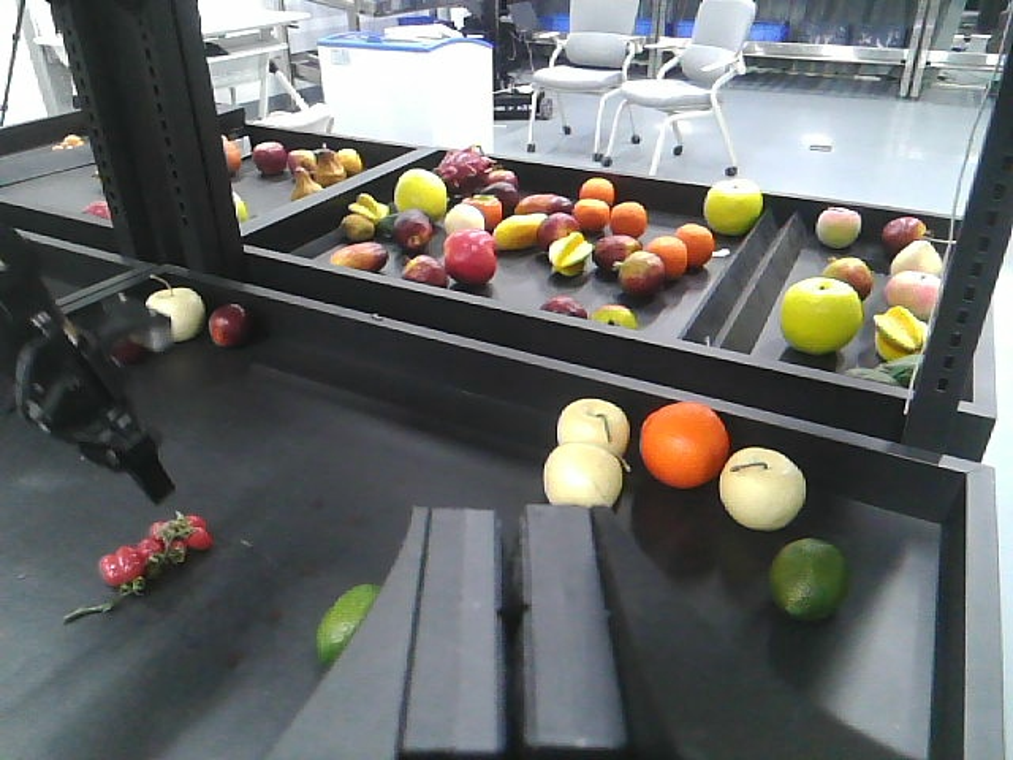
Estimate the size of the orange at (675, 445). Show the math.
True size ≈ 9.2 cm
Endpoints: (640, 445), (728, 445)
Size in the image = 728 − 640 = 88 px
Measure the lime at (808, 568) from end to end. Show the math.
True size ≈ 7.0 cm
Endpoints: (808, 539), (808, 619)
Size in the image = 619 − 539 = 80 px
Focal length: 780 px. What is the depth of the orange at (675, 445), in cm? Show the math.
Depth = focal length × true size ÷ size in the image = 780 × 9.2 ÷ 88 = 81.5 cm
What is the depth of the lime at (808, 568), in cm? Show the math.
Depth = focal length × true size ÷ size in the image = 780 × 7.0 ÷ 80 = 68.2 cm
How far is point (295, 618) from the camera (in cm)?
70.3
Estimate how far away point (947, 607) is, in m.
0.683
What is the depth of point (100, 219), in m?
1.441
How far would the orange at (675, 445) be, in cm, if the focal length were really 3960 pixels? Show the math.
Depth = focal length × true size ÷ size in the image = 3960 × 9.2 ÷ 88 = 414.0 cm
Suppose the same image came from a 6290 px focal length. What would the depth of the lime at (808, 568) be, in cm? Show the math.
Depth = focal length × true size ÷ size in the image = 6290 × 7.0 ÷ 80 = 550.4 cm
